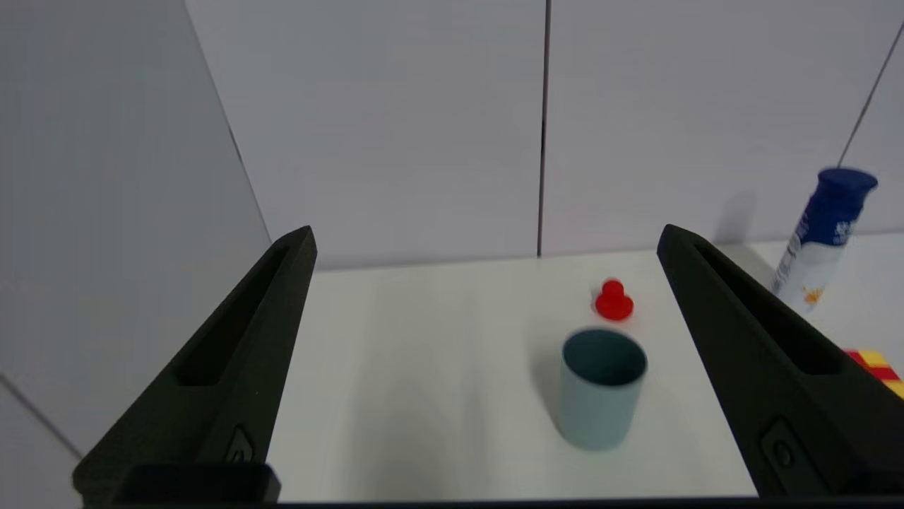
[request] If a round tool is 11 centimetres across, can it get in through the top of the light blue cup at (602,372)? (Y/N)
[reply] N
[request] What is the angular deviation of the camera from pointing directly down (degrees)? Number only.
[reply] 55
